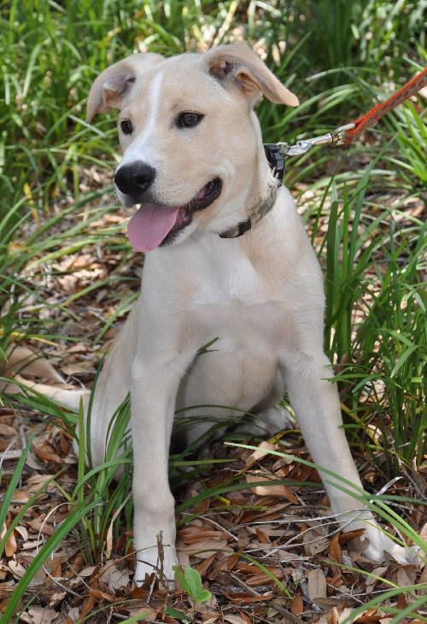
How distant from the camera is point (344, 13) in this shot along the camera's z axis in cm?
539

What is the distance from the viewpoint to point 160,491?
2.68 metres

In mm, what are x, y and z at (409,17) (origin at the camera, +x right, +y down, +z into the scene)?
(1327, -1995, 5613)

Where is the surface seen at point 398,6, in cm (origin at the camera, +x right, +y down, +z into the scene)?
(124, -205, 555)

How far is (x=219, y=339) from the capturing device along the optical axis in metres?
2.81

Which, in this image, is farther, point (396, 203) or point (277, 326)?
point (396, 203)

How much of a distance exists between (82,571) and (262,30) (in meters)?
4.31

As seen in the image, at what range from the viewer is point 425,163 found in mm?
4305

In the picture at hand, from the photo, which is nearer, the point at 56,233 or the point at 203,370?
the point at 203,370

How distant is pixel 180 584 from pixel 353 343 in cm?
133

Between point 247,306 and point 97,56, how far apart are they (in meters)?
3.46

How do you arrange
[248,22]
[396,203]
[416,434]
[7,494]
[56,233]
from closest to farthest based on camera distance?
[7,494] < [416,434] < [396,203] < [56,233] < [248,22]

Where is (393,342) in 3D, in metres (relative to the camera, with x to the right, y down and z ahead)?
(0.66, 0.11, 3.04)

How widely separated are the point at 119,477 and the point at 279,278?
3.52ft

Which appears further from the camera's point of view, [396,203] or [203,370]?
[396,203]

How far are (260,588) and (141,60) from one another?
1790 mm

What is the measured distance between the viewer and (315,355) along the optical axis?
281 cm

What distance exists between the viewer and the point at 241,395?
304 centimetres

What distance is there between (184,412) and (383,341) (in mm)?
803

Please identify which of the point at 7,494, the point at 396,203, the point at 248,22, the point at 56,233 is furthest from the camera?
the point at 248,22

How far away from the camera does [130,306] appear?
442cm

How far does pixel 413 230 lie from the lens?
14.6 feet

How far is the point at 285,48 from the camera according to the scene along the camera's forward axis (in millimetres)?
5465
